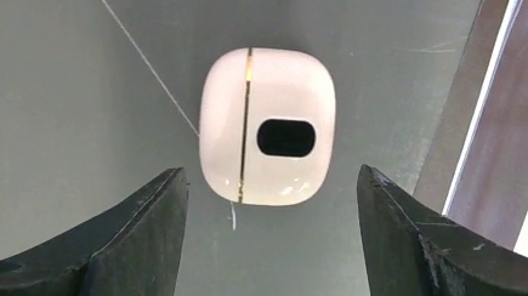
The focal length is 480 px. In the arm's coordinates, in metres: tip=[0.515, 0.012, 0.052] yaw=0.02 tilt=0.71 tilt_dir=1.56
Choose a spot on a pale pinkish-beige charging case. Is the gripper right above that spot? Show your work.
Pale pinkish-beige charging case: at (267, 118)
Going straight down, the gripper lands at: (270, 175)
Error right in the picture: about -0.002 m
Error up in the picture: about 0.020 m
Picture right, in the arm's axes = (cos(yaw), sin(yaw)) = (cos(0.02), sin(0.02)) = (1.000, 0.020)
Picture up, in the arm's axes = (-sin(yaw), cos(yaw)) = (-0.020, 1.000)
Move = error right * picture right + error up * picture up = -0.002 * (1.000, 0.020) + 0.020 * (-0.020, 1.000) = (-0.002, 0.020) m
New position = tip + move = (0.515, 0.012) + (-0.002, 0.020) = (0.513, 0.032) m
Length of the move = sqrt((-0.002)^2 + 0.020^2) = 0.02010 m
Lined up (within 0.02 m)? 0.02010 >= 0.02, so no
